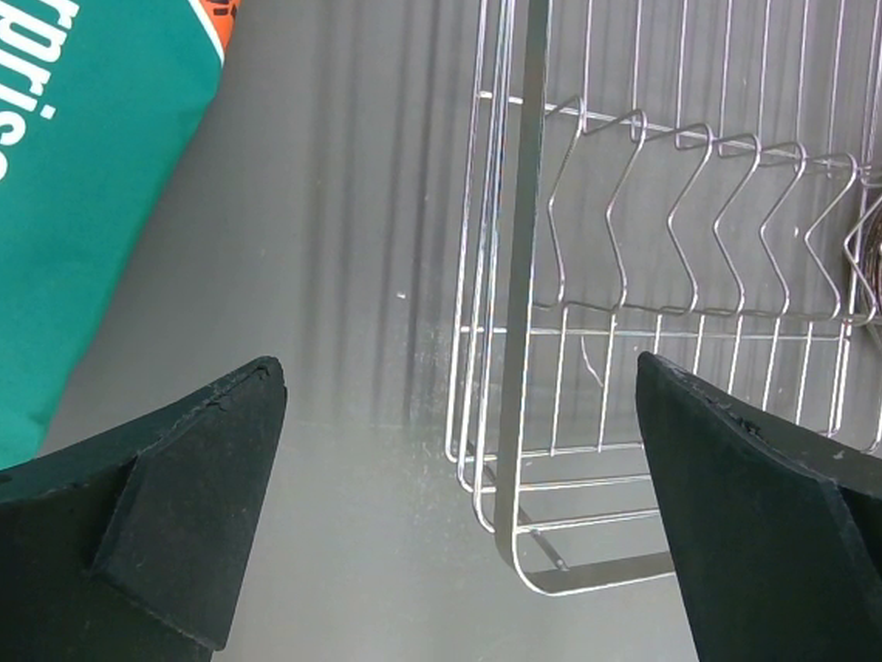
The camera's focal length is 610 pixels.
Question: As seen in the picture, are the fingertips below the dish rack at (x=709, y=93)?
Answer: yes

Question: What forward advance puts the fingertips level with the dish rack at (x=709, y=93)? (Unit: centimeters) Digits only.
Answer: 24.1

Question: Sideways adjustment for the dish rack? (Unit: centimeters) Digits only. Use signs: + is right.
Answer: 14.9

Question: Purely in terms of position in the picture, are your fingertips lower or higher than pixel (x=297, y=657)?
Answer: higher

